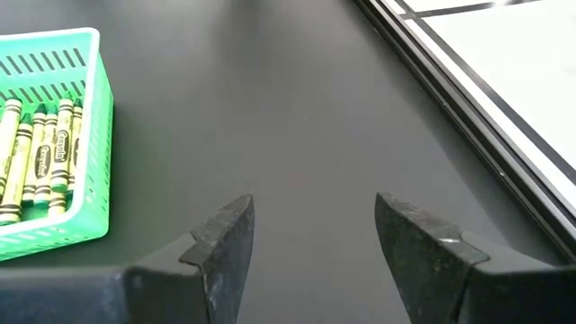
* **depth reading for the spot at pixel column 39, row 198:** 18.7 cm
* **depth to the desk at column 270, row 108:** 25.7 cm
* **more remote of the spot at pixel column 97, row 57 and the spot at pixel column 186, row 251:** the spot at pixel column 97, row 57
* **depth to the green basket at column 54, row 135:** 21.5 cm
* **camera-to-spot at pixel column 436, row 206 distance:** 21.3 cm
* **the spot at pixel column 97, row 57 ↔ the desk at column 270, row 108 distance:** 13.1 cm
